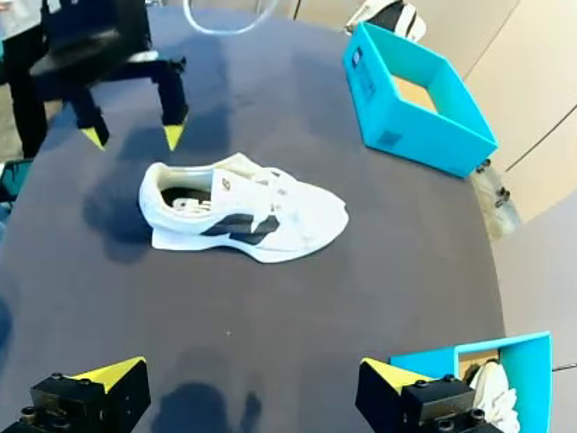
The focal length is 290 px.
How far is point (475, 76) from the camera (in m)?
1.530
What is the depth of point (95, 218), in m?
0.403
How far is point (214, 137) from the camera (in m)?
0.489
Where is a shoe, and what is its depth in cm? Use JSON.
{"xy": [242, 210], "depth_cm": 33.8}
